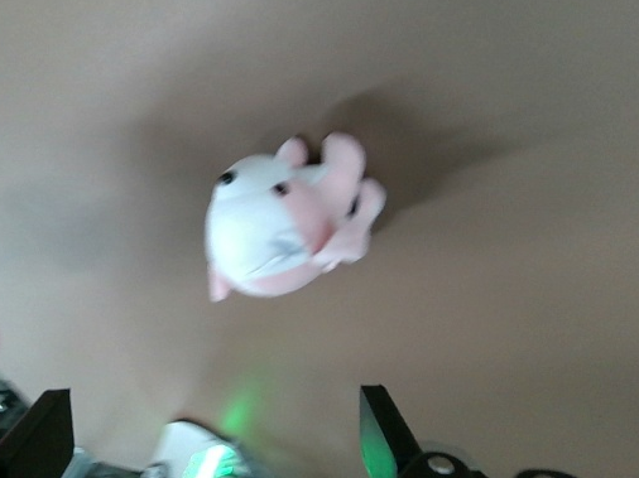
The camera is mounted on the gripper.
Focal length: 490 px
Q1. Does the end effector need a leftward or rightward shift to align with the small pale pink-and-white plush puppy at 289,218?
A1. right

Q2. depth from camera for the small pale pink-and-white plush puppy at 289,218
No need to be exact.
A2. 360 mm

